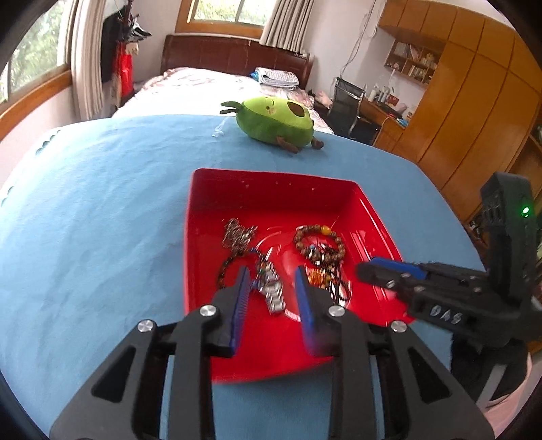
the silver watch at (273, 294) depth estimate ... 0.22 meters.
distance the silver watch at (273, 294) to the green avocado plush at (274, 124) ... 0.33 meters.
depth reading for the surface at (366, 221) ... 0.30 meters.
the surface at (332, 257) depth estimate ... 0.27 meters.
